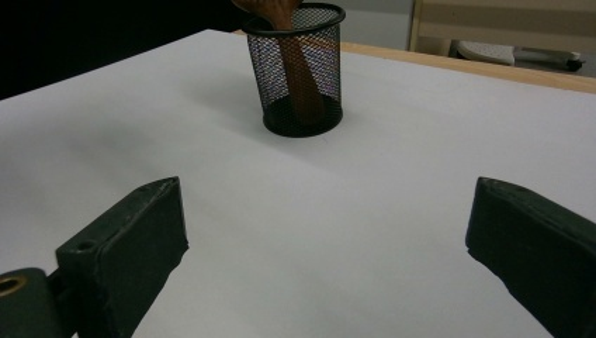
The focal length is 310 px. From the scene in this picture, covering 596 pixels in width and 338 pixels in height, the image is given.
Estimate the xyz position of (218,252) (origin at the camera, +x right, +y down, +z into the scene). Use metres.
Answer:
(-0.051, 0.054, 0.196)

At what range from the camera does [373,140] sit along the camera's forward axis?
0.908 ft

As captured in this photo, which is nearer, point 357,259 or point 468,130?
point 357,259

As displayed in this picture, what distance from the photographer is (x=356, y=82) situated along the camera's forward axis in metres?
0.375

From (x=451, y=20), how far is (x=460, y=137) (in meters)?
1.273

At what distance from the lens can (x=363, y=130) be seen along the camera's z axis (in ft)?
0.953

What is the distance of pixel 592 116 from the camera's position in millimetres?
271

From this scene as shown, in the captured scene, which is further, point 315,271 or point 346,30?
point 346,30

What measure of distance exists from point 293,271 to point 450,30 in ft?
4.756

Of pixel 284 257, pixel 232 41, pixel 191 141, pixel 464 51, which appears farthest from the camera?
pixel 464 51

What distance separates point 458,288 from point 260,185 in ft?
0.492

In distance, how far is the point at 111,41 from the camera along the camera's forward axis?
87.4 cm

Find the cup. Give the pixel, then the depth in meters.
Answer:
(302, 72), 0.255 meters

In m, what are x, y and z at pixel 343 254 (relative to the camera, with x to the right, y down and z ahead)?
(0.028, 0.052, 0.187)

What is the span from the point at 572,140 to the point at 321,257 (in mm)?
232

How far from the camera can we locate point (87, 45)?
825mm

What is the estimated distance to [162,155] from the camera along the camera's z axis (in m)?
0.290

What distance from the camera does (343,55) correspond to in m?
0.450
